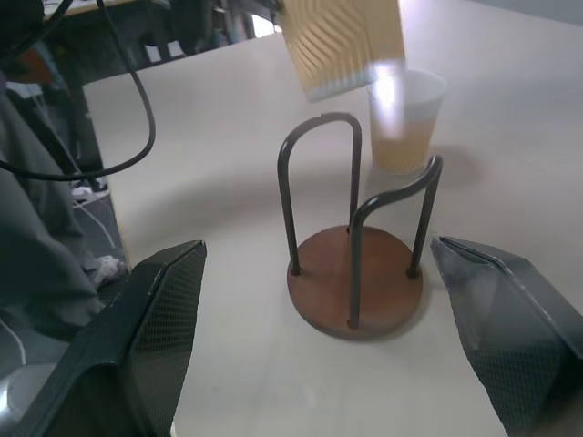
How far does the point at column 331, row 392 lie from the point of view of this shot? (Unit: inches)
9.0 inches.
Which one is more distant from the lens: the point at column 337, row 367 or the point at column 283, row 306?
The point at column 283, row 306.
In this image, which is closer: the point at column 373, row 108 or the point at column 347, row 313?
The point at column 347, row 313.
